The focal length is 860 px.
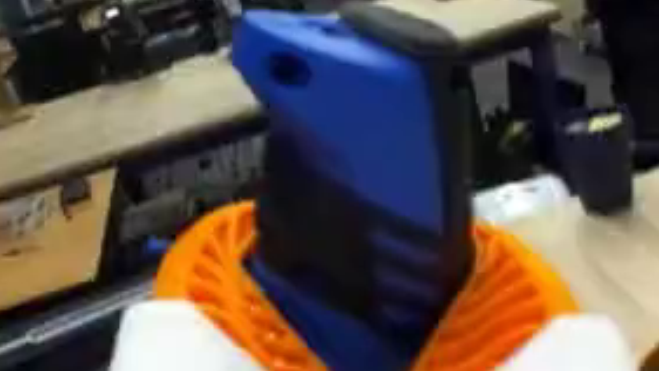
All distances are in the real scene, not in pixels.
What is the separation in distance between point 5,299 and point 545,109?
5.092ft

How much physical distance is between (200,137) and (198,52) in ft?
4.057

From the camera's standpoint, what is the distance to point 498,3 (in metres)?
2.590

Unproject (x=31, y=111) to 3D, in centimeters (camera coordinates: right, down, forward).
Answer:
(-112.0, -28.0, 326.3)

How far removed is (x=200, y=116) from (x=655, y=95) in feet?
4.147

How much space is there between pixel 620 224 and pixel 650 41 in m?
1.033

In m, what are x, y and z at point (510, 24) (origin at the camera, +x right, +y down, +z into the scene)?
(0.493, -0.439, 2.320)

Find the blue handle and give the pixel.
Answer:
[357,200]

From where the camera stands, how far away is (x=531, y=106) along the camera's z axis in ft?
8.529

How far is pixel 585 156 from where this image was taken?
3.142 feet

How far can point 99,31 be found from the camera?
137.27 inches

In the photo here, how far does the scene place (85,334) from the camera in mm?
301

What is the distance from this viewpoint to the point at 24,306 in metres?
1.492

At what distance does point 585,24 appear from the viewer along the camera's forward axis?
4175mm

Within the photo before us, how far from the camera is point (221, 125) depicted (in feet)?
8.111
